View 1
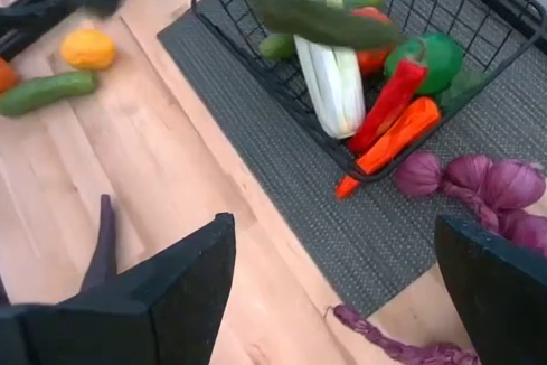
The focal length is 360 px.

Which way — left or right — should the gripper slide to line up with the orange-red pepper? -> right
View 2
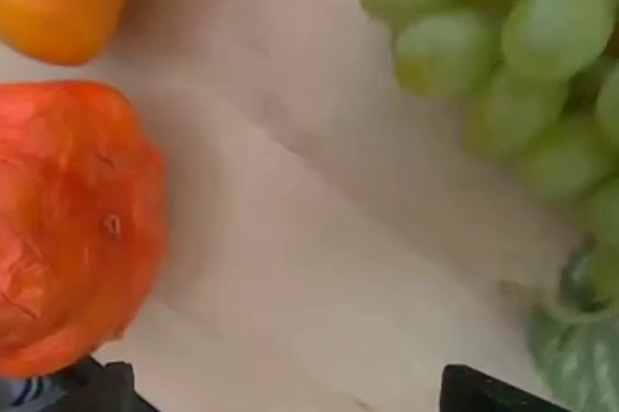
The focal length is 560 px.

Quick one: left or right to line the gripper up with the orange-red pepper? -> left
